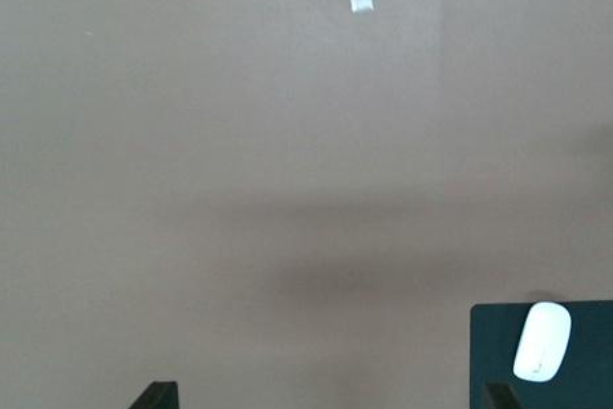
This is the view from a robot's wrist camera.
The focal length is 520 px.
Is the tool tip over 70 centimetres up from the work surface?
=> no
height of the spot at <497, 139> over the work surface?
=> 0.0 centimetres
